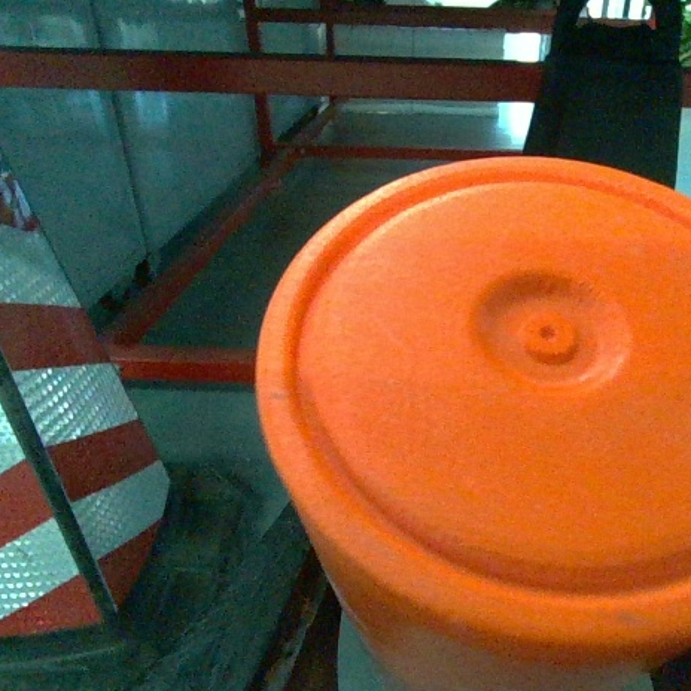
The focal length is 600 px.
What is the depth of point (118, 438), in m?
0.610
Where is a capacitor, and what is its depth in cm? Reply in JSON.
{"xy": [550, 408], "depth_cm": 6.0}
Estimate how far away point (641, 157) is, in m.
0.473
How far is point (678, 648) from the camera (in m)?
0.061
